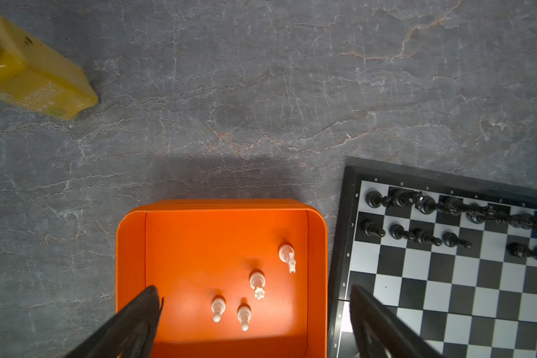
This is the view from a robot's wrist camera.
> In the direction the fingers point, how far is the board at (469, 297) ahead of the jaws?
9.3 centimetres.
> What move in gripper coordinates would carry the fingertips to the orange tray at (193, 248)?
Left: 6.8 centimetres / down: 8.0 centimetres / forward: 11.2 centimetres.
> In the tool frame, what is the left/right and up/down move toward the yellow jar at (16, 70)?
Left: 16.7 centimetres / up: 8.7 centimetres.
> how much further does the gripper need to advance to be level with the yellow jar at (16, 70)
10.2 centimetres.
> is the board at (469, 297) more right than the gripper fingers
Yes.
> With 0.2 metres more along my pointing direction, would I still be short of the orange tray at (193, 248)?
No.
